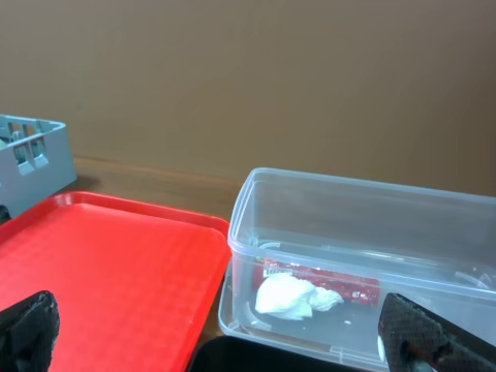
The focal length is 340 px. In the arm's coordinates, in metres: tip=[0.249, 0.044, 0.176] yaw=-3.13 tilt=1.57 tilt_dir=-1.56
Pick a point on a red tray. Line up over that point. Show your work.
Red tray: at (126, 257)
Going straight down, the gripper lands: below the picture
Offset right in the picture ≈ -0.104 m
Offset up in the picture ≈ 0.259 m
Picture right, in the arm's axes = (cos(yaw), sin(yaw)) = (cos(-3.13), sin(-3.13)) = (-1.000, -0.012)
Picture up, in the arm's axes = (-sin(yaw), cos(yaw)) = (0.012, -1.000)
Move = offset right × picture right + offset up × picture up = -0.104 × (-1.000, -0.012) + 0.259 × (0.012, -1.000) = (0.107, -0.258) m
Goal = tip + move = (0.249, 0.044) + (0.107, -0.258) = (0.356, -0.214) m
Length of the move = √(0.107² + (-0.258)²) = 0.279 m
Lined up already (within 0.02 m)? 0.279 ≥ 0.02, so no
